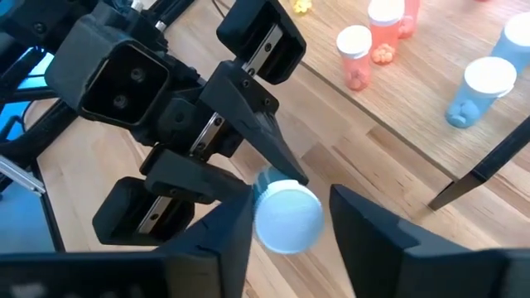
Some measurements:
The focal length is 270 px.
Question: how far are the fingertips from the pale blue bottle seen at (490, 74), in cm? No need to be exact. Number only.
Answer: 16

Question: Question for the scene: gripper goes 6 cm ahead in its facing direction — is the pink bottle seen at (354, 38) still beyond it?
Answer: yes

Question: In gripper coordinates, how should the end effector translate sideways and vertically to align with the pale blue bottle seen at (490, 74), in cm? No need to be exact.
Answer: right 13 / up 4

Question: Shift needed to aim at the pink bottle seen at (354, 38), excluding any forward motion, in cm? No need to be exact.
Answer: right 5 / up 6

